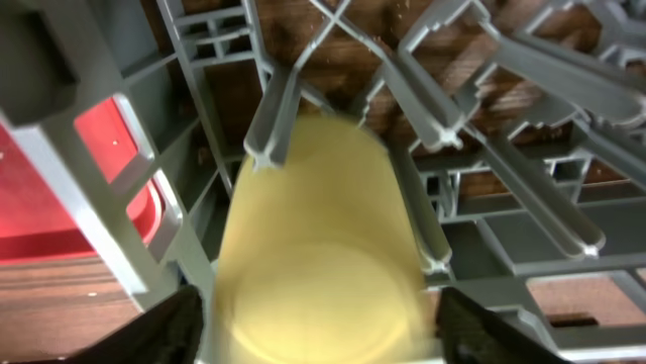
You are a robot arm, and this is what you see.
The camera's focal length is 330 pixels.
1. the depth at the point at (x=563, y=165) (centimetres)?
approx. 19.1 centimetres
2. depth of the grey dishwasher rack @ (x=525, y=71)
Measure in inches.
approx. 5.2 inches
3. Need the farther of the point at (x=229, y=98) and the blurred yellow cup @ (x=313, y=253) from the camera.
the point at (x=229, y=98)
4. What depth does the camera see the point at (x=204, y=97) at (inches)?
approx. 6.6 inches
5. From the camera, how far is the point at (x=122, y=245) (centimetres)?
approx. 10.8 centimetres
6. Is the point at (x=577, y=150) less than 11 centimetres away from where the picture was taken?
no
